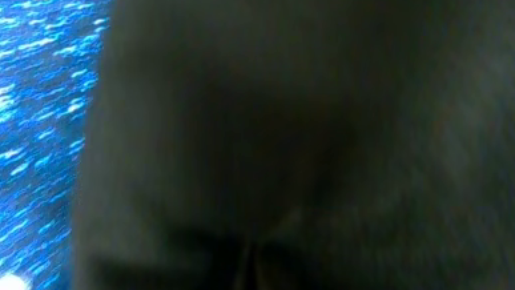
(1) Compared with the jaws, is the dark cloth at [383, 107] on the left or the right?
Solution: right
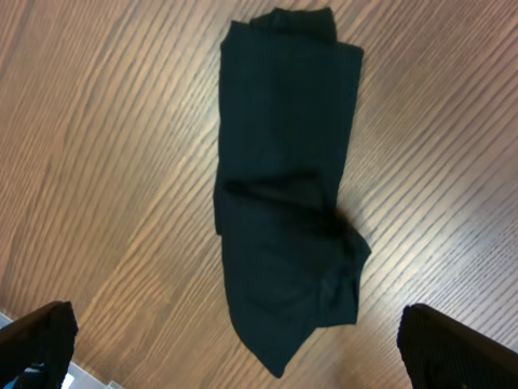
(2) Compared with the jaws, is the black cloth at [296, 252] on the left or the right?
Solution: right
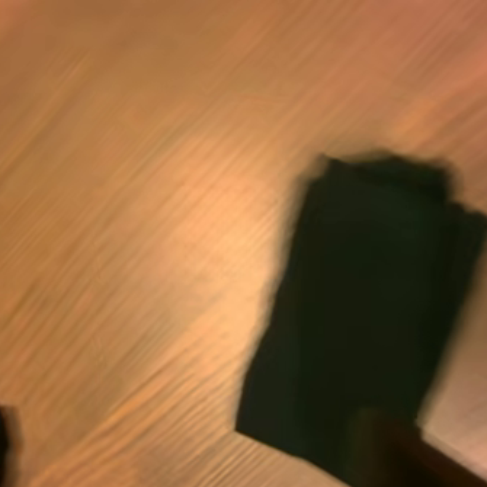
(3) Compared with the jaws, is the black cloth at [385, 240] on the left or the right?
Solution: right
